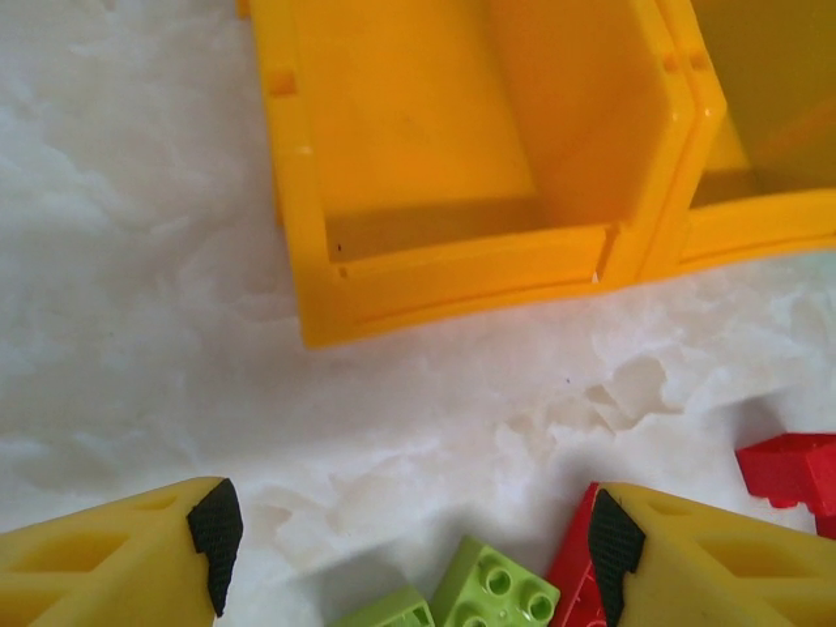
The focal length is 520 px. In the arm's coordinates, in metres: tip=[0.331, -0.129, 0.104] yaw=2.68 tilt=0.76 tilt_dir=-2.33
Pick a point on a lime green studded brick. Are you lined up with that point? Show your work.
Lime green studded brick: pixel (497, 587)
Going straight down, the gripper lands at: (343, 481)
Error right in the image: about 0.047 m
Error up in the image: about -0.032 m
Image right, in the arm's axes = (cos(yaw), sin(yaw)) = (cos(2.68), sin(2.68)) = (-0.895, 0.445)
Image up, in the arm's axes = (-sin(yaw), cos(yaw)) = (-0.445, -0.895)
Move = error right * image right + error up * image up = 0.047 * (-0.895, 0.445) + (-0.032) * (-0.445, -0.895) = (-0.028, 0.050) m
Goal = tip + move = (0.331, -0.129) + (-0.028, 0.050) = (0.303, -0.079) m
Distance to move = sqrt((-0.028)^2 + 0.050^2) = 0.057 m
Lined up (within 0.02 m)? 0.057 >= 0.02, so no
